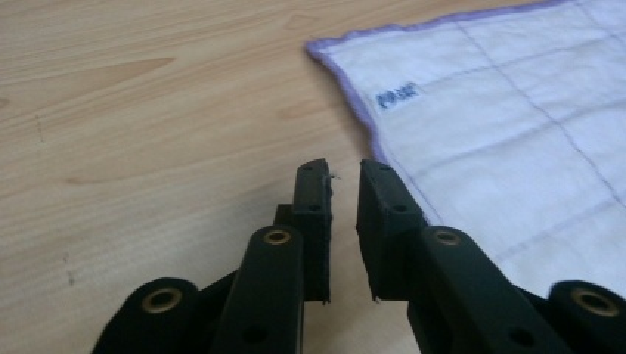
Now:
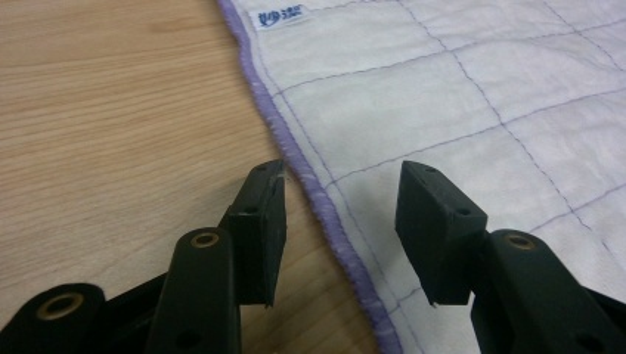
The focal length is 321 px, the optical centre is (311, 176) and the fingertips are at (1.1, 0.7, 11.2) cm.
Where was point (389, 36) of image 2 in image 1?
[497, 110]
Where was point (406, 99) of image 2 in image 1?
[526, 179]
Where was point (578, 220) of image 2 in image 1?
out of view
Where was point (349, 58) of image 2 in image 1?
[465, 137]
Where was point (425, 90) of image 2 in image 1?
[542, 168]
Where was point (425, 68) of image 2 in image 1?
[538, 145]
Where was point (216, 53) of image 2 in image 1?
[341, 138]
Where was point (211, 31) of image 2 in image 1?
[333, 114]
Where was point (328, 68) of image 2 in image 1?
[448, 150]
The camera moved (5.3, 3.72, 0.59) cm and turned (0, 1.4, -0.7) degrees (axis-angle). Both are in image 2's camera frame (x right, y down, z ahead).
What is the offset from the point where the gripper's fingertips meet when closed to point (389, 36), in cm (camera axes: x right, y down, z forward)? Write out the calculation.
Same point in image 1: (497, 110)
Lens distortion: small
Corrected for the turn = (497, 110) rotated by (0, -1.4, 0.7) degrees = (487, 113)
Shift in x = 487 - 389 = 98 px
Pixels from centre = 487 - 311 = 176 px
Depth = (focal length * move right - pixels from centre * move ahead) / shift = (321 * 5.3 - 176 * 0.59) / 98 = (1701.3 - 103.84) / 98 = 1597.46 / 98 = 16.3 cm
Right of the camera = (x - centre x) * depth / focal length = (389 - 311) * 16.3 / 321 = 4.0 cm
Down from the camera = (y - centre y) * depth / focal length = (36 - 176) * 16.3 / 321 = -7.1 cm
Offset = (right, down, depth) - fingertips = (4.0, -7.1, 16.3) - (1.1, 0.7, 11.2) = (2.9, -7.8, 5.1) cm
Between the fingers? no
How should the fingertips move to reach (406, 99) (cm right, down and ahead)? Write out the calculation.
Same point in image 1: (526, 179)
Lens distortion: small
Corrected for the turn = (526, 179) rotated by (0, -1.4, 0.7) degrees = (515, 181)
Shift in x = 515 - 406 = 109 px
Pixels from centre = 515 - 311 = 204 px
Depth = (focal length * move right - pixels from centre * move ahead) / shift = (321 * 5.3 - 204 * 0.59) / 109 = (1701.3 - 120.36) / 109 = 1580.94 / 109 = 14.5 cm
Right of the camera = (x - centre x) * depth / focal length = (406 - 311) * 14.5 / 321 = 4.3 cm
Down from the camera = (y - centre y) * depth / focal length = (99 - 176) * 14.5 / 321 = -3.5 cm
Offset = (right, down, depth) - fingertips = (4.3, -3.5, 14.5) - (1.1, 0.7, 11.2) = (3.2, -4.2, 3.3) cm
Between the fingers? no
